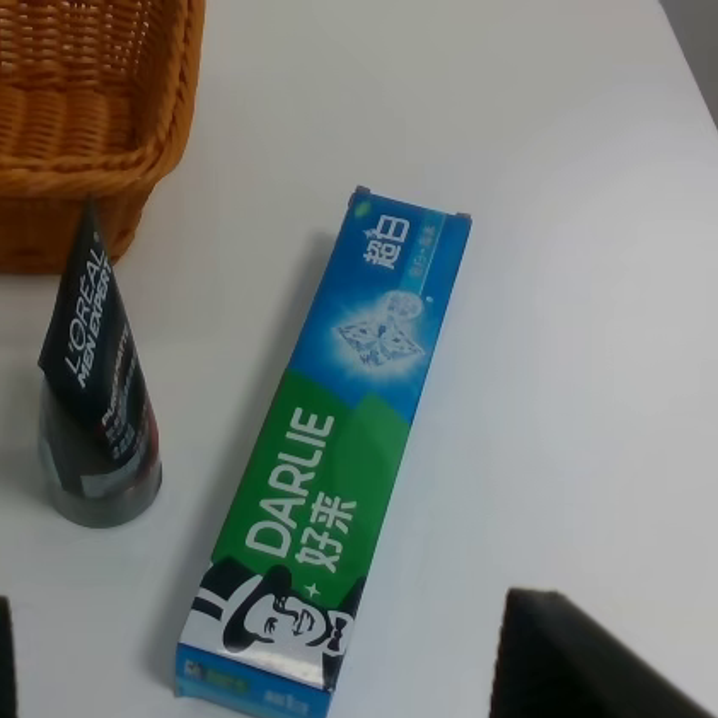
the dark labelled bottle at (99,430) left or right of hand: Left.
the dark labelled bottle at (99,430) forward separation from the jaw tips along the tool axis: 9.2 inches.
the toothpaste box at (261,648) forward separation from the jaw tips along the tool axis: 7.5 inches.
